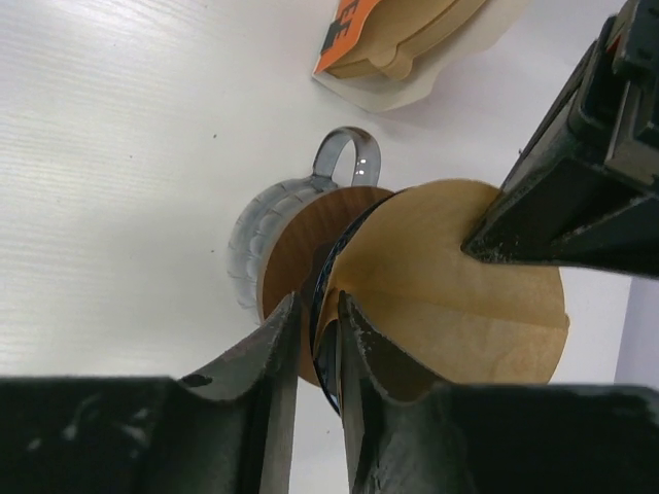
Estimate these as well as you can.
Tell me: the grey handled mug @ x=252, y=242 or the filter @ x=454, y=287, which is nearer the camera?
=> the filter
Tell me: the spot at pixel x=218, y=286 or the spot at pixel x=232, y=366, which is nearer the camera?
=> the spot at pixel x=232, y=366
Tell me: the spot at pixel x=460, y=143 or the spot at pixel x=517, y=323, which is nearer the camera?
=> the spot at pixel x=517, y=323
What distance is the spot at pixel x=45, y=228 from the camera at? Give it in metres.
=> 0.227 m
